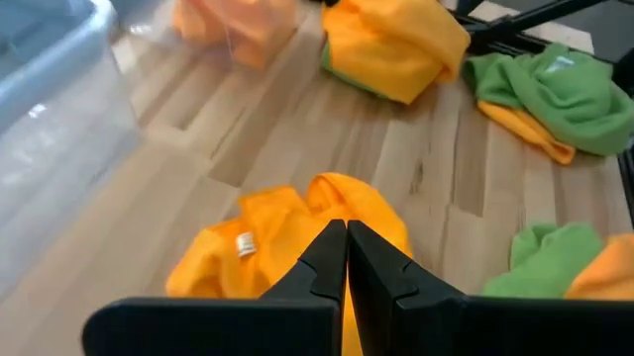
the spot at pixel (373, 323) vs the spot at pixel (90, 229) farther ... The spot at pixel (90, 229).
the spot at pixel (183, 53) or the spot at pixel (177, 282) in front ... The spot at pixel (177, 282).
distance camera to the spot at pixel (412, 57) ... 414 millimetres.
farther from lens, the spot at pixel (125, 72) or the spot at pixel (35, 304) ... The spot at pixel (125, 72).
